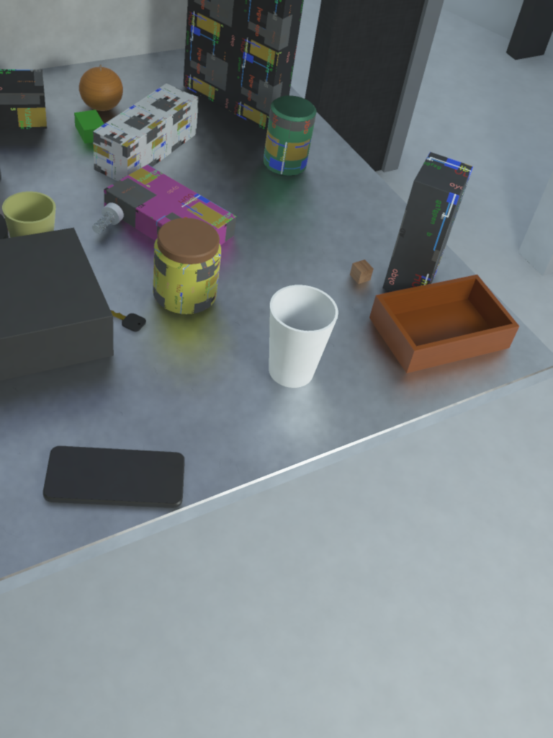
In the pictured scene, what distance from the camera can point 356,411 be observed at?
3.643ft

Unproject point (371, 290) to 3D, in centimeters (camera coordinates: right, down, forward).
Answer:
(14.0, -11.6, 127.5)

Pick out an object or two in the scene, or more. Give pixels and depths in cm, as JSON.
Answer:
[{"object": "jar", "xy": [186, 265], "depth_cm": 112.4}, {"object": "cup", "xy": [297, 345], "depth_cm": 105.4}]

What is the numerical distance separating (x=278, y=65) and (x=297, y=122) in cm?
14.1

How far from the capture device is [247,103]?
152.0cm

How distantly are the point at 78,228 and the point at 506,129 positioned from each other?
6.953 feet

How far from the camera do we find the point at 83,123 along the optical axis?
4.680 ft

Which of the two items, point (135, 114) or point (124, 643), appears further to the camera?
point (124, 643)

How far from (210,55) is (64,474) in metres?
0.864

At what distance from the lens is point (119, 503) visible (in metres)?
0.966

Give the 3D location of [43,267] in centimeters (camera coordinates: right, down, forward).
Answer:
(-29.9, -13.1, 111.2)

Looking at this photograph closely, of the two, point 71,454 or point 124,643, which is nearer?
point 71,454

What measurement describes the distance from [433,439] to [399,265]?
84.0 centimetres

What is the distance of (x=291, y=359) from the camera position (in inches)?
42.44

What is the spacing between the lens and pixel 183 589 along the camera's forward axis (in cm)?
166.2

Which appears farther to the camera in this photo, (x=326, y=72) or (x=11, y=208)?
(x=326, y=72)

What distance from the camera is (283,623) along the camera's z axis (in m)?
1.641

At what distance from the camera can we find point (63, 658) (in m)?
1.542
